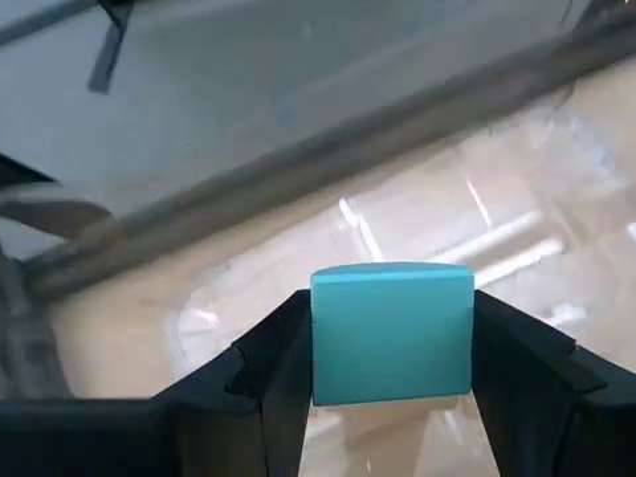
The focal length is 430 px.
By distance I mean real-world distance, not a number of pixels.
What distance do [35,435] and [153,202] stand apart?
0.180 metres

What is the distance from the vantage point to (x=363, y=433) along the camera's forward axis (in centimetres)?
18.8

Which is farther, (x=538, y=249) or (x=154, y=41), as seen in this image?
(x=154, y=41)

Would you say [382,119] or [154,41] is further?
[154,41]

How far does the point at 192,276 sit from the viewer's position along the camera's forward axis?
0.216m

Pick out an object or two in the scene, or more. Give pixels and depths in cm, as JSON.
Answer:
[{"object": "teal block", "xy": [390, 331], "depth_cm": 9.0}]

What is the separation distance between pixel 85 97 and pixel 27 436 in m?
1.447

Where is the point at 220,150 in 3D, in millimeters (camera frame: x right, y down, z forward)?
(-47, -43, 214)

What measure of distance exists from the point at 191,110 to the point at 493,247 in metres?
1.152

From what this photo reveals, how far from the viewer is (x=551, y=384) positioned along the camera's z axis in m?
0.062

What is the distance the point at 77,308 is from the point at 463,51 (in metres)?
0.228

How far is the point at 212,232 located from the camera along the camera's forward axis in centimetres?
21.6

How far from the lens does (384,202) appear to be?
0.211m

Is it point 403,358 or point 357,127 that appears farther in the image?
point 357,127

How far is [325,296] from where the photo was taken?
0.298 ft

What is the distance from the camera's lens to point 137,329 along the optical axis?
21.4 centimetres

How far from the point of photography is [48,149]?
1244mm

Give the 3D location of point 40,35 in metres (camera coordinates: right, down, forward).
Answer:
(-0.838, -0.615, 1.343)
